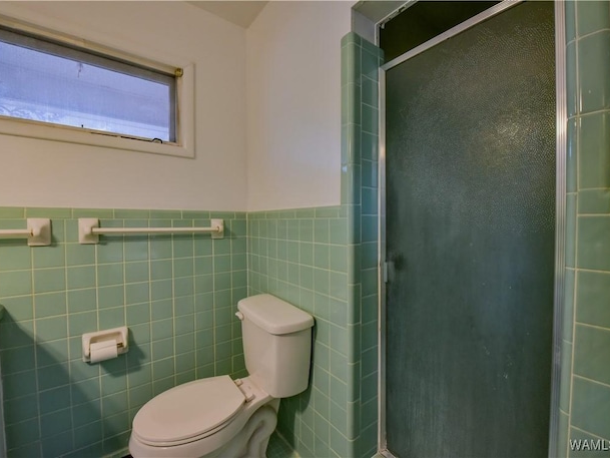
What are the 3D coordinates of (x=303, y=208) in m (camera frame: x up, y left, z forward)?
(0.10, 0.01, 1.21)

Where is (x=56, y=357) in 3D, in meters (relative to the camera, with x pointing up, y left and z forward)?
(-0.59, 1.15, 1.11)

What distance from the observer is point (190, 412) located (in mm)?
1043

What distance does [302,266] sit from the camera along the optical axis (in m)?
1.23

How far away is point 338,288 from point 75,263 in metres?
1.23

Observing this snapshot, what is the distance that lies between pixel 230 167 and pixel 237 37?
0.86 metres

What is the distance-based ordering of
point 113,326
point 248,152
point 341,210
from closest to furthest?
point 341,210
point 113,326
point 248,152

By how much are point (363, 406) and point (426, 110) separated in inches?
48.3

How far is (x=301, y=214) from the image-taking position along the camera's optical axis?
1222 millimetres

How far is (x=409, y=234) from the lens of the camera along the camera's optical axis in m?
1.02

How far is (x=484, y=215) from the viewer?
818 mm

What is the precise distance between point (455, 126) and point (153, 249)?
1501 mm

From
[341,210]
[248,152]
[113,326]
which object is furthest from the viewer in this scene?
[248,152]

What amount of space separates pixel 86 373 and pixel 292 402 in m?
1.03

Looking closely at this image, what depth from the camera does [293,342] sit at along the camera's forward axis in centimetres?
111

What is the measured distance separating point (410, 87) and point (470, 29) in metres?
0.23

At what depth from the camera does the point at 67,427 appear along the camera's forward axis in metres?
1.14

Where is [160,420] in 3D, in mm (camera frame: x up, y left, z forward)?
(-780, 589, 997)

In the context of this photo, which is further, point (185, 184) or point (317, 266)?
point (185, 184)

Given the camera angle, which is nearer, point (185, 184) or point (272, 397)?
point (272, 397)

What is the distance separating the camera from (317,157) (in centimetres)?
115

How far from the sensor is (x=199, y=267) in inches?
58.3
